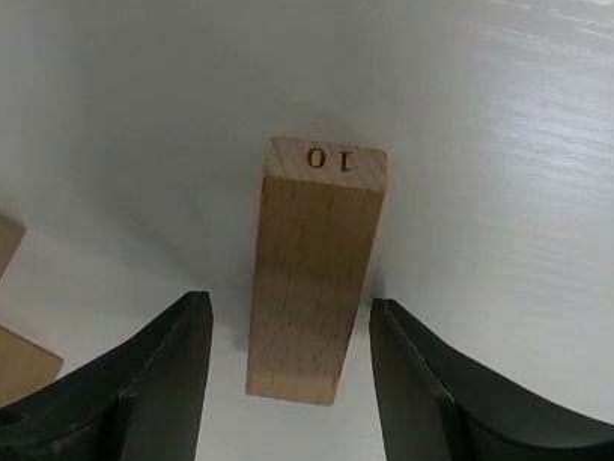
1.3cm of clearance, enough for the pale wood block at x=324, y=190? Reply YES or NO.
Answer: NO
Tell me how far into the scene the pale wood block at x=324, y=190 sits, measured from the camera. Use cm. Roughly is fine.
Answer: roughly 12cm
